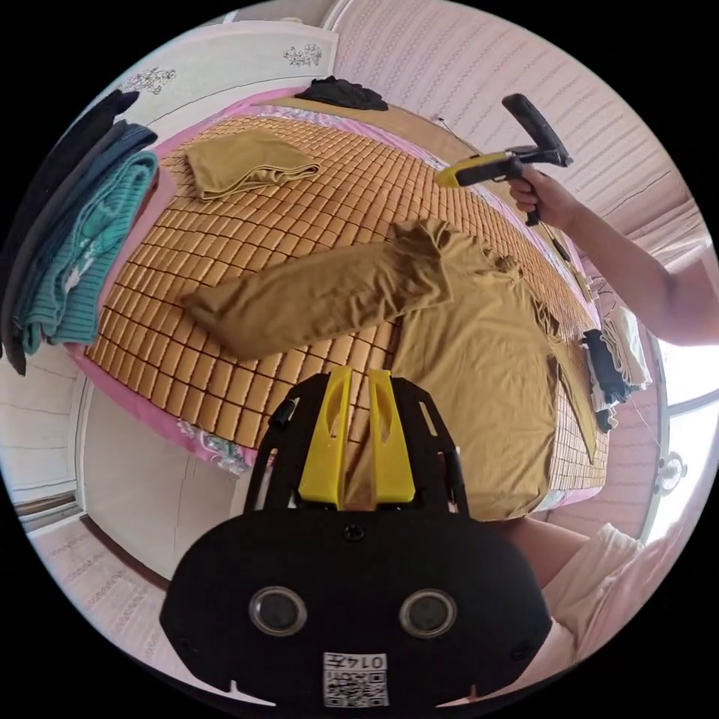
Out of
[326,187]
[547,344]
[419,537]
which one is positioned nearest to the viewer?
[419,537]

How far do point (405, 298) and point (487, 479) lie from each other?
0.343m

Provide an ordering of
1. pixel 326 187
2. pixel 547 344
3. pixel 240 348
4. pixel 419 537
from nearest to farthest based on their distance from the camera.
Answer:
pixel 419 537 → pixel 240 348 → pixel 326 187 → pixel 547 344

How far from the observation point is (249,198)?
0.925 ft

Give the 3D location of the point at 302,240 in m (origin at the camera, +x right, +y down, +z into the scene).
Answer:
(-0.092, -0.197, 0.289)

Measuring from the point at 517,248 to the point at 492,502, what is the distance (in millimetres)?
763

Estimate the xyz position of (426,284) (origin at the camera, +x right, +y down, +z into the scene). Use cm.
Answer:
(10.7, -13.7, 32.6)

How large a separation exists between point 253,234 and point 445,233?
1.271 feet

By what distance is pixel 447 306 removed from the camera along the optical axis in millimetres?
348

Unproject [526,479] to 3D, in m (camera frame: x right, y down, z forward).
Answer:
(0.358, 0.244, 0.335)

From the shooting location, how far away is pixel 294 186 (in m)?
0.315

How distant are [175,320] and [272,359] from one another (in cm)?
15.2

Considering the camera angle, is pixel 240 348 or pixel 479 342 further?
pixel 479 342

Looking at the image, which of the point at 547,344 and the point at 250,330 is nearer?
the point at 250,330

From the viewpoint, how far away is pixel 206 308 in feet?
0.742

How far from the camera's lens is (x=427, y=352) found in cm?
31.2

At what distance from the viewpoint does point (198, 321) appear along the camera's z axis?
223 millimetres

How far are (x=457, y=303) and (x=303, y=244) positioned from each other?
28.5 cm

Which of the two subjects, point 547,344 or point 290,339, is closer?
point 290,339

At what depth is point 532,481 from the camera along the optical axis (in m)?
0.341

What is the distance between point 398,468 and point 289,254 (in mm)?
316

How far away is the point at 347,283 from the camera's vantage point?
11.64 inches

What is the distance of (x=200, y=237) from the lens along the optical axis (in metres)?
0.240
